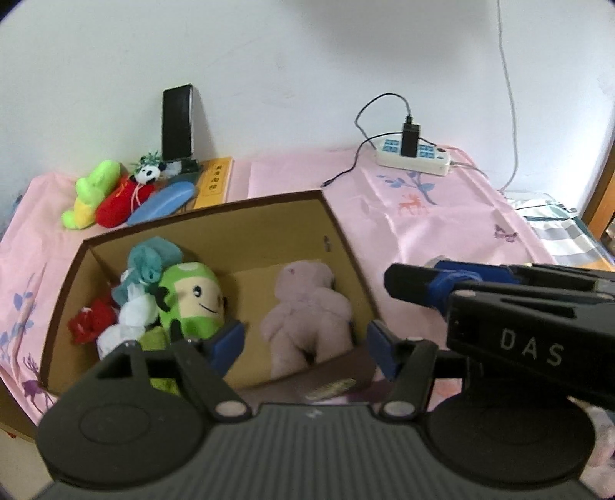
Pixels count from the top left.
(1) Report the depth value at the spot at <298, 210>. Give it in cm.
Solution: 34.6 centimeters
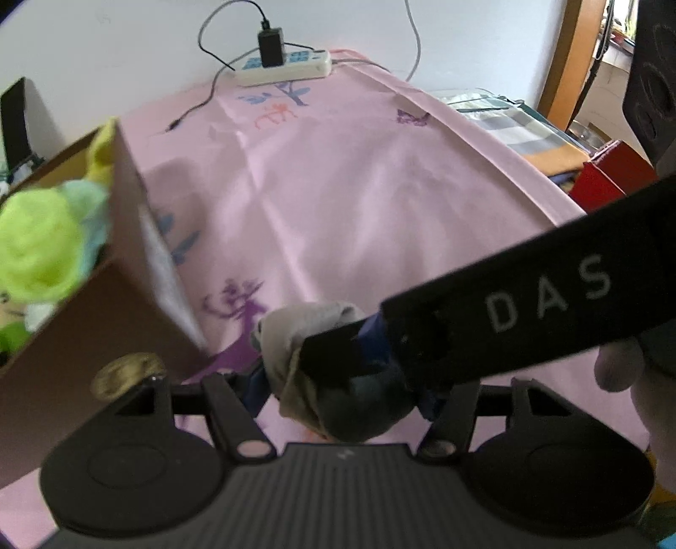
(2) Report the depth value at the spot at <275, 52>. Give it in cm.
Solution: 41.0 centimeters
